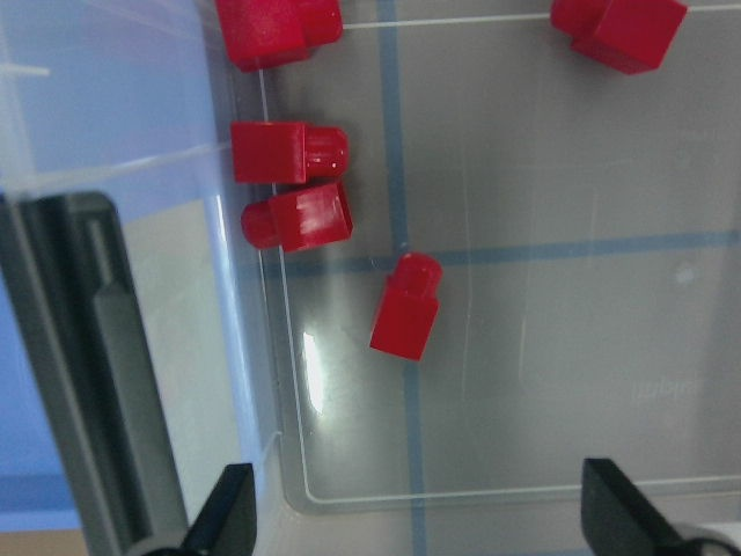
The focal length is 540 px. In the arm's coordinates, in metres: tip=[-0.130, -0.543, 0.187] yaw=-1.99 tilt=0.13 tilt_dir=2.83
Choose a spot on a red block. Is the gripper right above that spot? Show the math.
Red block: pixel (408, 312)
Where the gripper would land: (393, 321)
Offset right in the image ≈ 0.008 m
Offset up in the image ≈ 0.006 m
Image right, in the arm's axes = (cos(yaw), sin(yaw)) = (cos(-1.99), sin(-1.99)) = (-0.407, -0.913)
Image up, in the arm's axes = (-sin(yaw), cos(yaw)) = (0.913, -0.407)
Move = offset right * image right + offset up * image up = 0.008 * (-0.407, -0.913) + 0.006 * (0.913, -0.407) = (0.002, -0.010) m
Target = tip + move = (-0.130, -0.543) + (0.002, -0.010) = (-0.128, -0.553) m
Length of the move = sqrt(0.002^2 + (-0.010)^2) = 0.010 m
Lined up (within 0.02 m)? 0.010 < 0.02, so yes
